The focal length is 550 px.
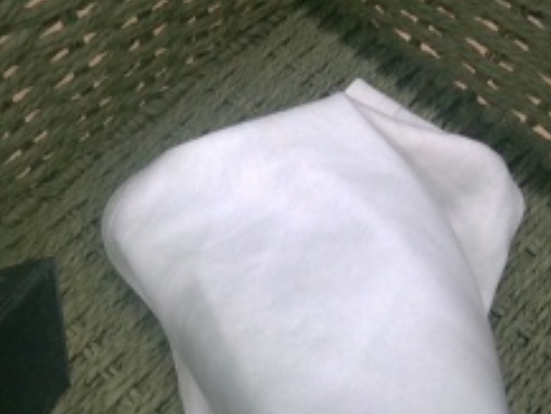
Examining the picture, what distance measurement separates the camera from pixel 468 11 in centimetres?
19.0

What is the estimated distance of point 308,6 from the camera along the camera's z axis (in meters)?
0.235

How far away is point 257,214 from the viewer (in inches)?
4.98

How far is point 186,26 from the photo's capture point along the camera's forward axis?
19.4 cm

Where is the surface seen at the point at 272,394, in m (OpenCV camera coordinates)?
(0.000, 0.032, 0.092)

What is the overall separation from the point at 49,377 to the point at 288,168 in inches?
2.81

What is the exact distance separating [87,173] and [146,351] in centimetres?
6.9

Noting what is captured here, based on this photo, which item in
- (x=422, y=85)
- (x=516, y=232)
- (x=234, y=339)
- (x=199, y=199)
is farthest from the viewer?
(x=422, y=85)

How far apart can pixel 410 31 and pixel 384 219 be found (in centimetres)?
12.0

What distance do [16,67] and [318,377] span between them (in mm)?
118

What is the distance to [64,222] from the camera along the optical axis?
18.9cm

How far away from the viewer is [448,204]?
0.169m

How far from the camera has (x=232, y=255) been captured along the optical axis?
120 mm

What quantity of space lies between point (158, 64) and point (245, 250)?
102 millimetres

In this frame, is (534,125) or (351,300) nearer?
(351,300)

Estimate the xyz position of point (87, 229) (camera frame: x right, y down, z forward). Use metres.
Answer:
(-0.064, 0.008, 0.187)

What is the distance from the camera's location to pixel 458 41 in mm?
201

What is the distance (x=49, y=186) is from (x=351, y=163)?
11.3cm

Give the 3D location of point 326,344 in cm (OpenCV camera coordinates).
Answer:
(0.9, 2.5, 9.8)

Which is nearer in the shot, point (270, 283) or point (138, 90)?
point (270, 283)

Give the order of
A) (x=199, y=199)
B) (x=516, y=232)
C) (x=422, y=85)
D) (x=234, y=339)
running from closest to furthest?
(x=234, y=339) < (x=199, y=199) < (x=516, y=232) < (x=422, y=85)

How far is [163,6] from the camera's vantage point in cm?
17.9
